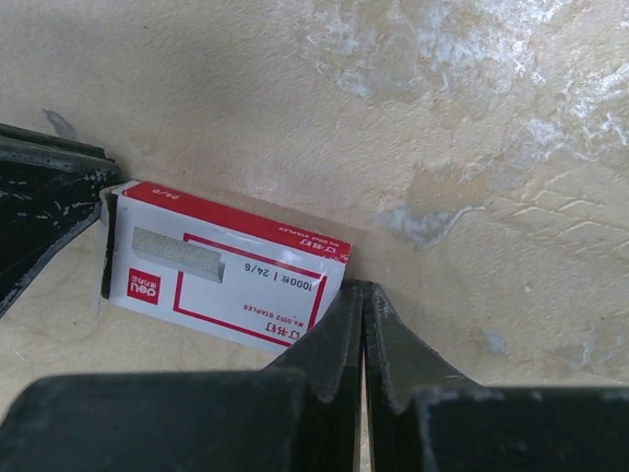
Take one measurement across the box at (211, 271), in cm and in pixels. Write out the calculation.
Physical span ≈ 4.0 cm
Endpoints: (194, 329), (232, 207)
Span in the image = √((232 - 194)² + (329 - 207)²) = 128 px
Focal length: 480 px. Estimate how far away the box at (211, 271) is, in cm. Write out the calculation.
Depth = focal length × physical span / span in the image = 480 × 4.0 / 128 = 15.0 cm
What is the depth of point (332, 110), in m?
0.134
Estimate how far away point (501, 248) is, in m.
0.142
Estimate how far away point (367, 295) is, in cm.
13.4
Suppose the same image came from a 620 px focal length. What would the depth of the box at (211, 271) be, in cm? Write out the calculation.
Depth = focal length × physical span / span in the image = 620 × 4.0 / 128 = 19.4 cm
